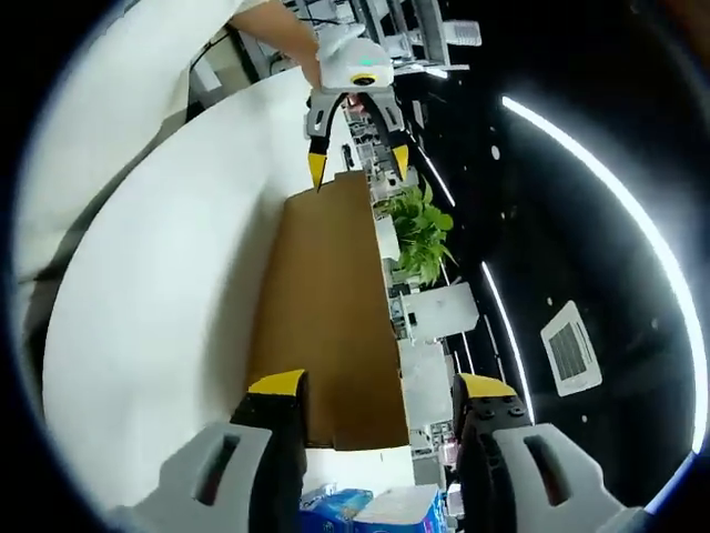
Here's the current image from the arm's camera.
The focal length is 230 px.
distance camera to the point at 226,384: 12 cm
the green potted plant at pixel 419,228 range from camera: 77 cm
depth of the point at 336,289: 17 cm
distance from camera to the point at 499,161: 278 cm
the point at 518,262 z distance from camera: 298 cm
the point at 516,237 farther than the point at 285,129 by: 258 cm
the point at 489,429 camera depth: 6 cm
